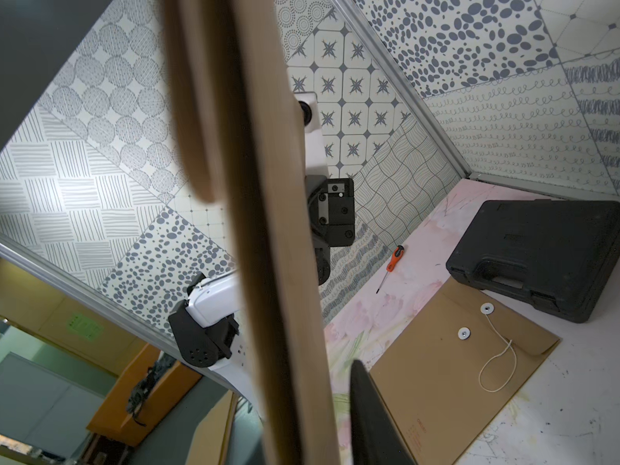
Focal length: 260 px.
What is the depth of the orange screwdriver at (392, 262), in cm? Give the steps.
Actual size ≈ 15.5 cm
Endpoints: (376, 292), (402, 246)
Apparent size = √((402 - 376)² + (292 - 246)²) = 53 px
Depth = focal length × actual size / apparent size = 260 × 15.5 / 53 = 76.0 cm
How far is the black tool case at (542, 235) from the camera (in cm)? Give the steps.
Actual size ≈ 18.7 cm
Endpoints: (520, 300), (555, 200)
Apparent size = √((555 - 520)² + (300 - 200)²) = 106 px
Depth = focal length × actual size / apparent size = 260 × 18.7 / 106 = 45.9 cm
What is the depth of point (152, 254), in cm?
74.7
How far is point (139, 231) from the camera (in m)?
0.722
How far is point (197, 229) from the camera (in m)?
0.752
